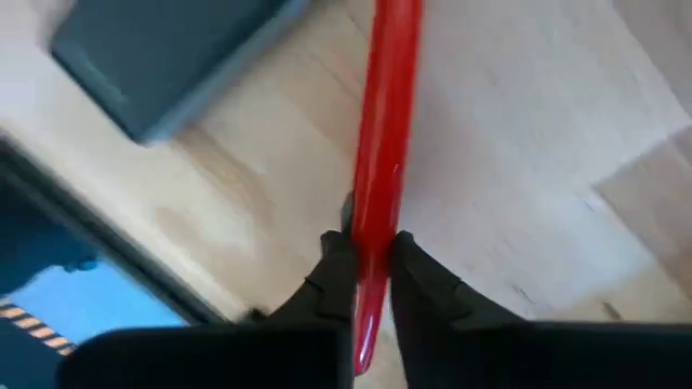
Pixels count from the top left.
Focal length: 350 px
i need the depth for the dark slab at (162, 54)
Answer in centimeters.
The distance from the camera to the dark slab at (162, 54) is 10.3 centimetres.
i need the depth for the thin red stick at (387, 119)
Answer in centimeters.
The distance from the camera to the thin red stick at (387, 119) is 9.8 centimetres.
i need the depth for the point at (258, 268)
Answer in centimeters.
The distance from the camera to the point at (258, 268) is 14.6 centimetres.
